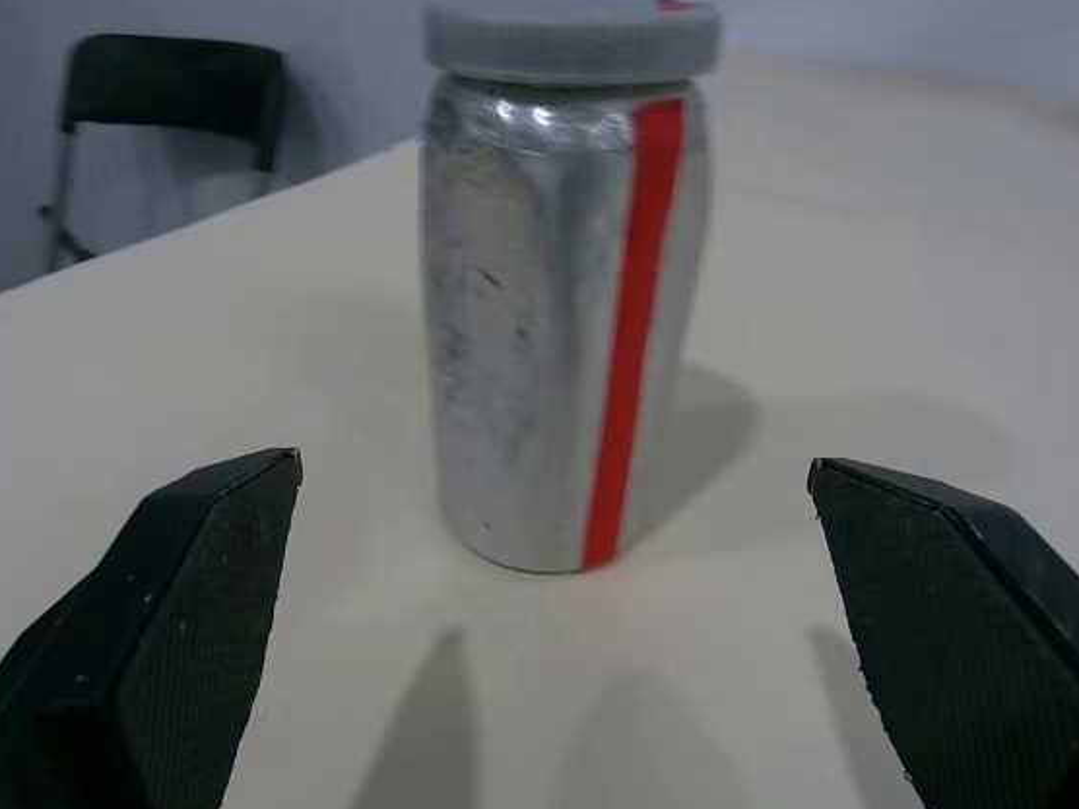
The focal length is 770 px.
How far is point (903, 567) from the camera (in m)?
0.081
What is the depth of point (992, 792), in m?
0.066
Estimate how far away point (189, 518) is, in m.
0.073
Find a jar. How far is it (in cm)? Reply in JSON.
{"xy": [559, 328], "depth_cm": 14.3}
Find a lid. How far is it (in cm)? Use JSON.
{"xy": [571, 37], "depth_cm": 12.1}
